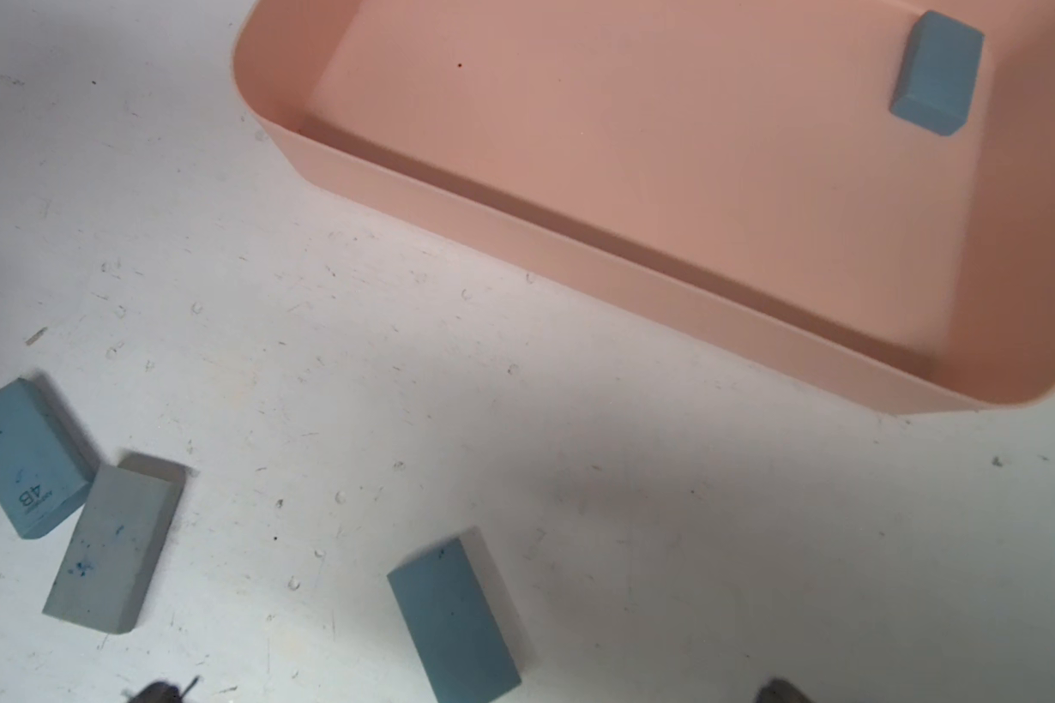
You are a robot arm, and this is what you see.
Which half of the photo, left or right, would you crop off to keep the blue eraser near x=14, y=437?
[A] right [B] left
A
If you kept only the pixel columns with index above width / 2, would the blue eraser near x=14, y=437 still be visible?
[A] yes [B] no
B
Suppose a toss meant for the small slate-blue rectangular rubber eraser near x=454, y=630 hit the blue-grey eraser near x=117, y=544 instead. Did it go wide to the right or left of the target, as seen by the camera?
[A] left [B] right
A
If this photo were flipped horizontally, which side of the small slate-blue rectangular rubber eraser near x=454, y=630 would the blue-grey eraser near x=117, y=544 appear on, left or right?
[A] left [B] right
B
